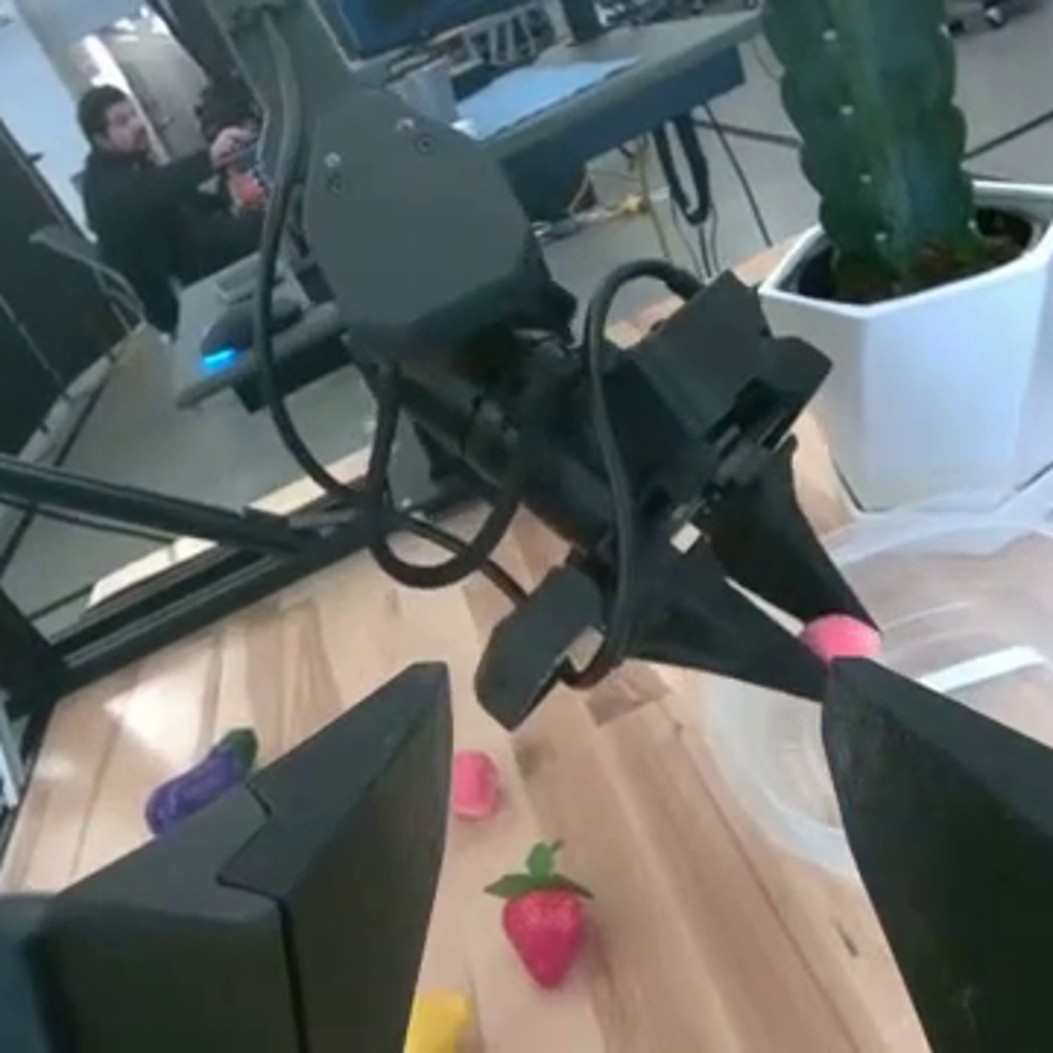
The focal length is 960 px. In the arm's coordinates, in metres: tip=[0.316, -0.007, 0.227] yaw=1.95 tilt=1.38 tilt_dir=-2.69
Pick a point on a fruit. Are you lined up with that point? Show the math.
Fruit: at (542, 916)
Where the gripper would land if lowered vertically: below the picture
Gap right in the picture ~ -0.095 m
Gap up in the picture ~ 0.145 m
Picture right, in the arm's axes = (cos(yaw), sin(yaw)) = (cos(1.95), sin(1.95)) = (-0.370, 0.929)
Picture up, in the arm's axes = (-sin(yaw), cos(yaw)) = (-0.929, -0.370)
Move = gap right * picture right + gap up * picture up = -0.095 * (-0.370, 0.929) + 0.145 * (-0.929, -0.370) = (-0.100, -0.142) m
New position = tip + move = (0.316, -0.007) + (-0.100, -0.142) = (0.216, -0.149) m
Length of the move = sqrt((-0.100)**2 + (-0.142)**2) = 0.174 m
Lined up (within 0.02 m)? 0.174 >= 0.02, so no
